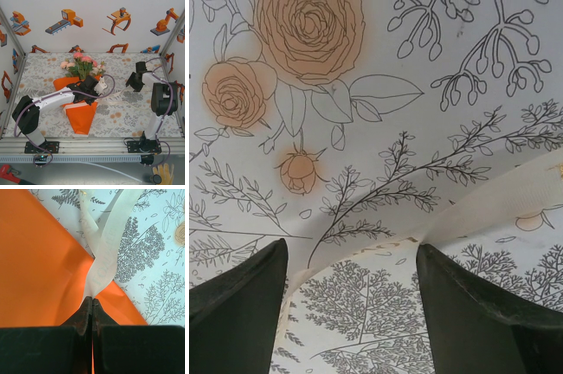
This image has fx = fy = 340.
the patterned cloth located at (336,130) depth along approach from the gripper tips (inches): 1.0
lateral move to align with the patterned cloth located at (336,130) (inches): left: 0.2
